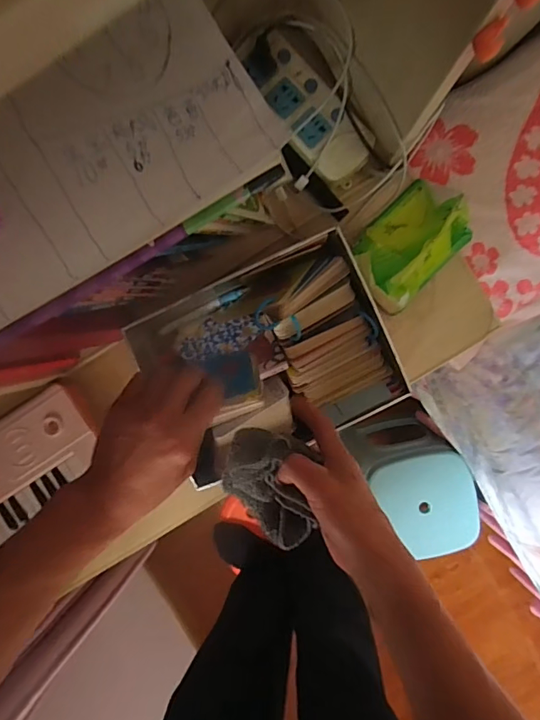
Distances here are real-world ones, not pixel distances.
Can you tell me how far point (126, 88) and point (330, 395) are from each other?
33.2 centimetres

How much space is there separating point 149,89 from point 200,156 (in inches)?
1.74

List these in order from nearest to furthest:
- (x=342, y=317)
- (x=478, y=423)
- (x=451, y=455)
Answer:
(x=342, y=317) → (x=478, y=423) → (x=451, y=455)

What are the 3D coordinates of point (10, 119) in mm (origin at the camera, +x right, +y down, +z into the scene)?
(-133, -123, 237)

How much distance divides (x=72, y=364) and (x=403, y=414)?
1.031m

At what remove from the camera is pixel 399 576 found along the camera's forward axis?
1.085 feet

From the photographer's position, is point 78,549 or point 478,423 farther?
point 478,423

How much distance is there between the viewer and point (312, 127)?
0.491 m

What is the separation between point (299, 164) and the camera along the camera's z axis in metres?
0.503

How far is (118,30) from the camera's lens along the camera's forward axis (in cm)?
24.3

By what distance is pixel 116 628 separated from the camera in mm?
1186

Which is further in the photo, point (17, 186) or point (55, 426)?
point (55, 426)

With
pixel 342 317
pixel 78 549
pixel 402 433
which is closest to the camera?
pixel 78 549

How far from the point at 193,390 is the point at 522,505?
79.3cm

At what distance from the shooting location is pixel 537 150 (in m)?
0.704

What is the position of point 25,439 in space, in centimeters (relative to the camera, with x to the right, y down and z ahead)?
(-27.6, 9.0, 52.2)

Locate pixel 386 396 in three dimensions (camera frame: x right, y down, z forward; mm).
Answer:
(118, 37, 470)

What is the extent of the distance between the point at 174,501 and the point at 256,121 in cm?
46.8

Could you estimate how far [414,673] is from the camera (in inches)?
12.48

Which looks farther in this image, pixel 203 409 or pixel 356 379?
pixel 356 379

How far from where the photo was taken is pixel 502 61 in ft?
2.344

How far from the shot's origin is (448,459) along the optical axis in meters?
1.166

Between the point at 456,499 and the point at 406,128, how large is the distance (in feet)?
3.239
